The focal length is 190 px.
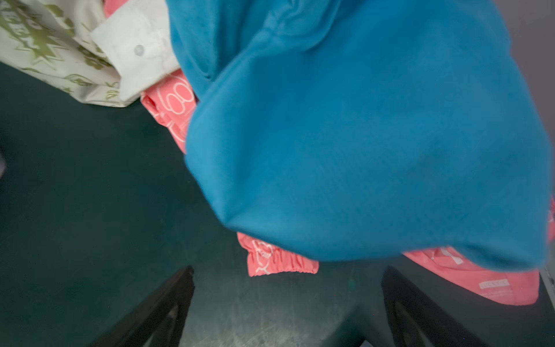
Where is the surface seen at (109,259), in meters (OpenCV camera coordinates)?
(-0.222, 0.109, 0.249)

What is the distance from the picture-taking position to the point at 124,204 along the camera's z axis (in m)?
0.266

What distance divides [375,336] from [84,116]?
0.491m

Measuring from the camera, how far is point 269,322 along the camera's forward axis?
0.734 feet

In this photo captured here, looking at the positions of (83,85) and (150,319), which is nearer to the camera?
(150,319)

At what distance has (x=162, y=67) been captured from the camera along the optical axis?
216 millimetres

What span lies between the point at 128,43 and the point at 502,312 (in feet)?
1.670

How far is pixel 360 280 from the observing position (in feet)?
0.755

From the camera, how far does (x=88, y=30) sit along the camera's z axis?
0.725ft

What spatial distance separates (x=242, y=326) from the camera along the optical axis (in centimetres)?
22.4

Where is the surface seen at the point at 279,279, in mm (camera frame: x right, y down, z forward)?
(-4, 125, 235)

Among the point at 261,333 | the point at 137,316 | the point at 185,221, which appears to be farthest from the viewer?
the point at 185,221

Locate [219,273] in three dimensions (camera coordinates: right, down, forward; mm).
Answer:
(-78, 121, 239)

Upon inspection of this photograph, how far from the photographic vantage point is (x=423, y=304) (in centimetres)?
6.8

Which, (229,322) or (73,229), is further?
(73,229)

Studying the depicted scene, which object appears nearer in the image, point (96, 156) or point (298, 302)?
point (298, 302)

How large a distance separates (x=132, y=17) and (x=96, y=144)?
0.181 metres

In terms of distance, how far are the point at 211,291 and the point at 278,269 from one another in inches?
3.71

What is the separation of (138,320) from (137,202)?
25.5 centimetres

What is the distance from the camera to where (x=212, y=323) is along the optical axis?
0.741 ft

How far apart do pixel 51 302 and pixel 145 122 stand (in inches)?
9.38

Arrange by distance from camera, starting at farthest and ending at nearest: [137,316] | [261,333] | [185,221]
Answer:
1. [185,221]
2. [261,333]
3. [137,316]

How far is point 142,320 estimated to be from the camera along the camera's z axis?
63 millimetres
